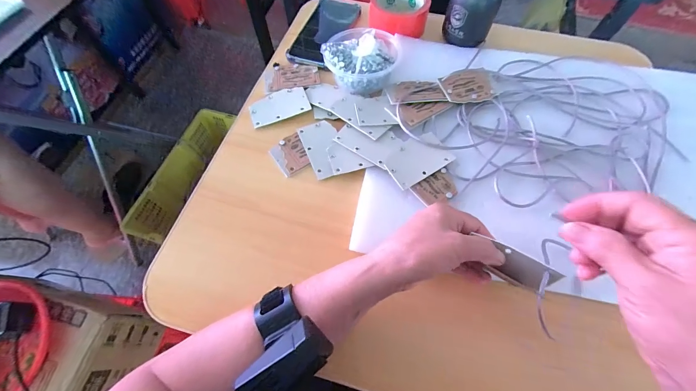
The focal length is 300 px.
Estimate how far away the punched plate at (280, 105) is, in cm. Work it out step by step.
Opposite edges: (250, 115), (307, 96)
Physical span ≈ 8.7 cm
Span in the image = √((307 − 250)² + (115 − 96)²) = 60 px
Depth = focal length × physical span ÷ span in the image = 300 × 8.7 ÷ 60 = 43.5 cm
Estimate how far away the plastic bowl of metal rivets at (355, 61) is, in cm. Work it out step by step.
Opposite edges: (320, 51), (398, 51)
Physical span ≈ 11.3 cm
Span in the image = 398 − 320 = 78 px
Depth = focal length × physical span ÷ span in the image = 300 × 11.3 ÷ 78 = 43.5 cm
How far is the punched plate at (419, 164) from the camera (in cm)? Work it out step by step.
Opposite edges: (398, 185), (448, 151)
Physical span ≈ 7.7 cm
Span in the image = √((448 − 398)² + (185 − 151)²) = 60 px
Depth = focal length × physical span ÷ span in the image = 300 × 7.7 ÷ 60 = 38.5 cm
